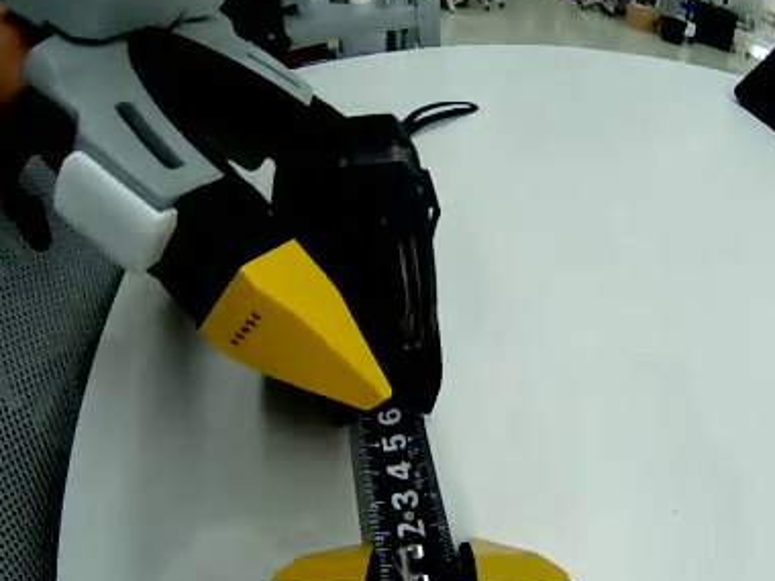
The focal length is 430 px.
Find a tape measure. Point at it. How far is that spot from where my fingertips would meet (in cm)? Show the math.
Where the fingertips would meet: at (420, 539), depth ≈ 12.5 cm
Tape measure: at (402, 512), depth ≈ 11.5 cm
Forward = object depth − fingertip depth = 11.5 − 12.5 = -1.0 cm
Right of the fingertips ≈ -0.6 cm
Down from the fingertips ≈ -1.4 cm
Straight-line distance = √(forward² + right² + down²) = √((-1.0)² + (-0.6)² + (-1.4)²) = 1.8 cm
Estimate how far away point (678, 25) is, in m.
2.529
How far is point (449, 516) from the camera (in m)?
0.133
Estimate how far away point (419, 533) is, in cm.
11.3
